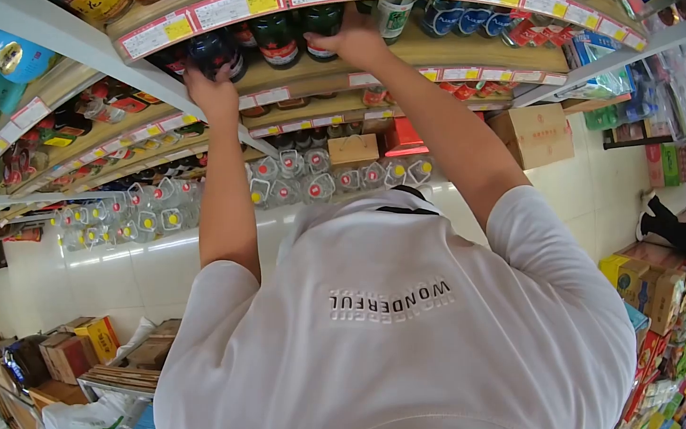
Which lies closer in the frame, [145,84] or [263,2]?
[263,2]

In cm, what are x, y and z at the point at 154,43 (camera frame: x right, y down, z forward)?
(-20.4, -19.3, 23.0)

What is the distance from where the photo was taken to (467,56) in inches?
20.25

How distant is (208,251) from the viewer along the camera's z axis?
39.9cm

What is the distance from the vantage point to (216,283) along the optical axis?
0.32m

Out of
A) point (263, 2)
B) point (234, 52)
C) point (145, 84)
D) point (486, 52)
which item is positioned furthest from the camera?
point (486, 52)

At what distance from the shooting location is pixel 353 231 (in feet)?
1.25

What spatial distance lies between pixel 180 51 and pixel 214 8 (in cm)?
21.8

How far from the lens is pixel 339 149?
1.12 metres

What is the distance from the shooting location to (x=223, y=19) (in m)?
0.23

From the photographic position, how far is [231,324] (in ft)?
0.82

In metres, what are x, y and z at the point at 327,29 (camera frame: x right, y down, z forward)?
(-0.019, -0.295, 0.395)

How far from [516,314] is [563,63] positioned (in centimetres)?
75.1

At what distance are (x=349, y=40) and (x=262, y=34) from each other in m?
0.14

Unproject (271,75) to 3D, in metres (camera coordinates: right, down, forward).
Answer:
(-0.135, -0.272, 0.510)

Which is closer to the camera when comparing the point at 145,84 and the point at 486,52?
the point at 145,84

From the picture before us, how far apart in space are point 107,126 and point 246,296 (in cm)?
57.0

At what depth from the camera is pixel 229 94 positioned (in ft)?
1.34

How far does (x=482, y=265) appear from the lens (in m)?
0.25

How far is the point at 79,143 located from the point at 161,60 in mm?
361

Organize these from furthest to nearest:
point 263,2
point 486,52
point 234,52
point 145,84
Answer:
point 486,52
point 234,52
point 145,84
point 263,2

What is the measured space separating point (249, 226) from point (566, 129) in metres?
1.16
